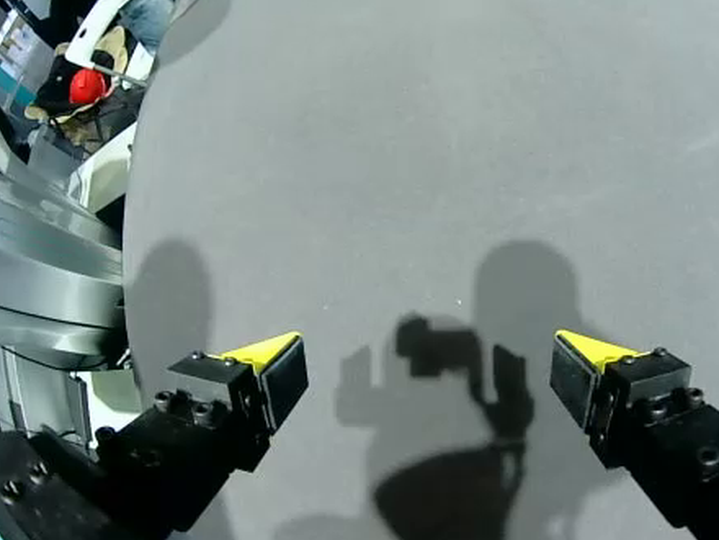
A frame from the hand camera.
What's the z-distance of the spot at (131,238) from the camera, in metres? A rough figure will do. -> 0.35 metres.
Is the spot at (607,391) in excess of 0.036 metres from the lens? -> Yes.
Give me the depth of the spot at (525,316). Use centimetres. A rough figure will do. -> 22 centimetres.
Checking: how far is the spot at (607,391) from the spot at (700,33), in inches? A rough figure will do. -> 18 inches.
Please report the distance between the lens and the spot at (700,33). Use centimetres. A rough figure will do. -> 18 centimetres.
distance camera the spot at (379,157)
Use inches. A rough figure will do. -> 11 inches.
